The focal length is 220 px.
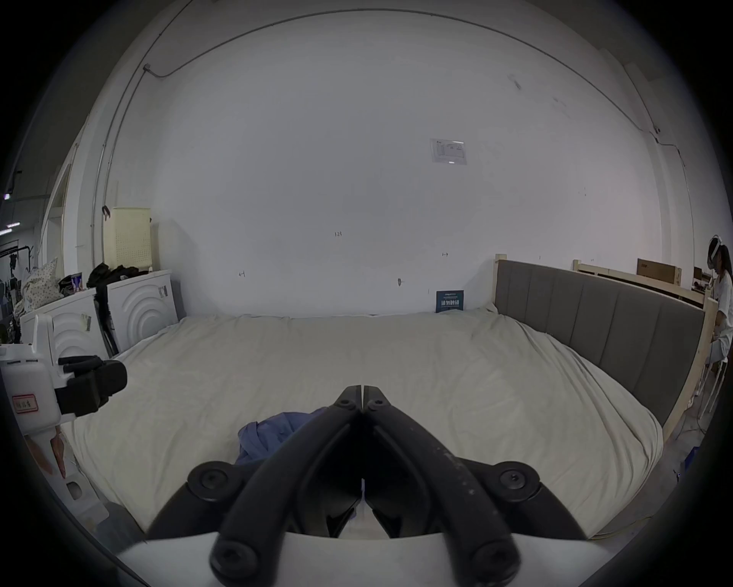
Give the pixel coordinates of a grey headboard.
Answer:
[594, 318]

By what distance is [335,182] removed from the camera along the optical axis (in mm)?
1112

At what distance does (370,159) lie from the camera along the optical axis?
1081 millimetres

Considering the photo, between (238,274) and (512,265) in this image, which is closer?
(512,265)

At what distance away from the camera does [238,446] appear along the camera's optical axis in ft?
1.072

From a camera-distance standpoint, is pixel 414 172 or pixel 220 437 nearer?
pixel 220 437

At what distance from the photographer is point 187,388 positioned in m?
0.472

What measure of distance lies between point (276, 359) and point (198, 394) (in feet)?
1.000

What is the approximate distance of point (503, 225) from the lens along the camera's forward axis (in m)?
1.142

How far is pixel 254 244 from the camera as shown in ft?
3.907

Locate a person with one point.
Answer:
[722,302]

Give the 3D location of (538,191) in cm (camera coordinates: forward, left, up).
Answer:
(107.5, -118.0, 71.0)

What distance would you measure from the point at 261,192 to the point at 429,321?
3.978ft

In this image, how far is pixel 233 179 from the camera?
1.097 m

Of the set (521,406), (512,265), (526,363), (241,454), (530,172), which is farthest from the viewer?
(530,172)

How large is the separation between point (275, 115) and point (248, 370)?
1.462 metres

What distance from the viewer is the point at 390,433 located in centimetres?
6.8

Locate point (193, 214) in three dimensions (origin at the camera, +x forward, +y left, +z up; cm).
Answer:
(114.3, 122.7, 56.6)

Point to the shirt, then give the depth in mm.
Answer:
[274, 432], 358 mm

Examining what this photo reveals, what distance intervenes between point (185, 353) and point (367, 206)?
1.154m
